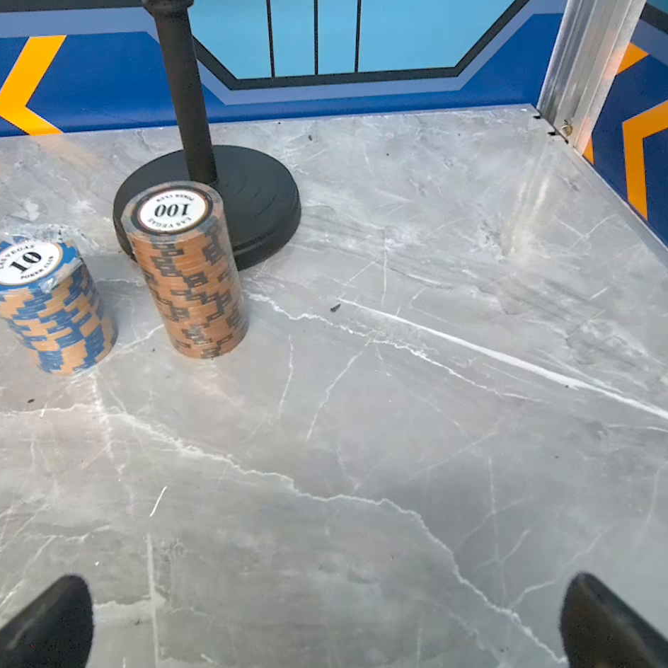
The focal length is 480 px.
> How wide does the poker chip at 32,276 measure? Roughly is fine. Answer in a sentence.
Measured across, the poker chip at 32,276 comes to 4 cm.
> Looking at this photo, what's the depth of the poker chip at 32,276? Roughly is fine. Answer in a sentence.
The poker chip at 32,276 is at a depth of 19 cm.
